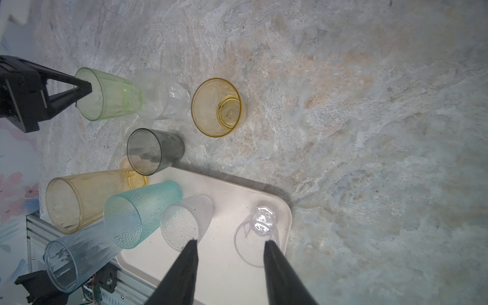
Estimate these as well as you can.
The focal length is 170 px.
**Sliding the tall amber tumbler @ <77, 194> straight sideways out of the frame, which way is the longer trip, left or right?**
Right.

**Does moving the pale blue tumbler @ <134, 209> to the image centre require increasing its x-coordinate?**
Yes.

